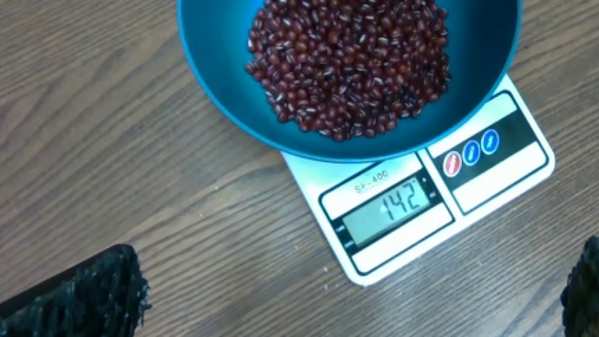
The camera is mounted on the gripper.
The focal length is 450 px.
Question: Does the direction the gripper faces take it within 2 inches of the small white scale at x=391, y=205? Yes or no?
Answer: no

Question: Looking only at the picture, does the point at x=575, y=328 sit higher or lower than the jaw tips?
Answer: lower

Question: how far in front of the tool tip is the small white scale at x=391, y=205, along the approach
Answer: 15.4 centimetres

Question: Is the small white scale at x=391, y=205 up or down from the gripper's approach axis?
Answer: down

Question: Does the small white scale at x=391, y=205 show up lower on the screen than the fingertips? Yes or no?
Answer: no

